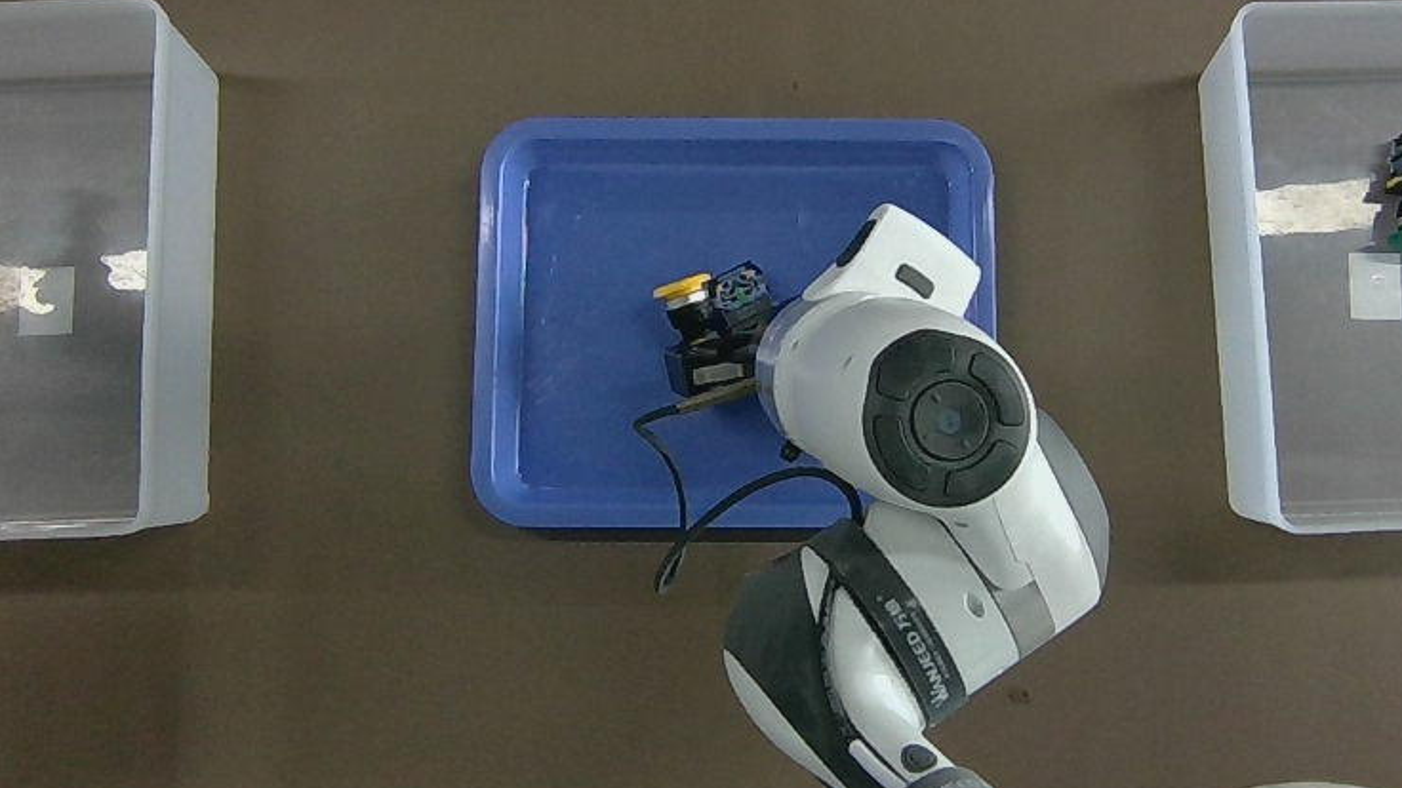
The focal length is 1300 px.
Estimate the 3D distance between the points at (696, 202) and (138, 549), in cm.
42.9
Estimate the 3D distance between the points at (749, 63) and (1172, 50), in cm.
29.4
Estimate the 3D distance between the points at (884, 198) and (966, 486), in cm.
39.7
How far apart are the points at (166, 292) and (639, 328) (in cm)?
29.1
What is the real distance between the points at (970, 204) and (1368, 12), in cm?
30.5
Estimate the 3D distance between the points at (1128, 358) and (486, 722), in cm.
48.9
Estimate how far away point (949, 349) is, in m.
0.527
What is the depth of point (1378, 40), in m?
0.898
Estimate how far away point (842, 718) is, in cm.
53.5
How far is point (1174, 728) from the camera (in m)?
0.851
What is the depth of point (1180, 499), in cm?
86.5
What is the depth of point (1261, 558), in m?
0.864
